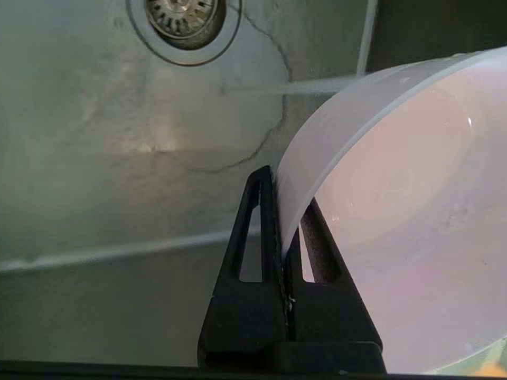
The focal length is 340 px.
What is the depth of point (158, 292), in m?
0.360
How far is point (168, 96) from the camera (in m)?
0.374
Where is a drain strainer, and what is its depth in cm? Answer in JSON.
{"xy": [185, 18], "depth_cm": 35.1}
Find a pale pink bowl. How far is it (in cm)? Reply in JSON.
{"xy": [434, 211], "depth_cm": 18.4}
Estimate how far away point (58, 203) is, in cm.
35.9
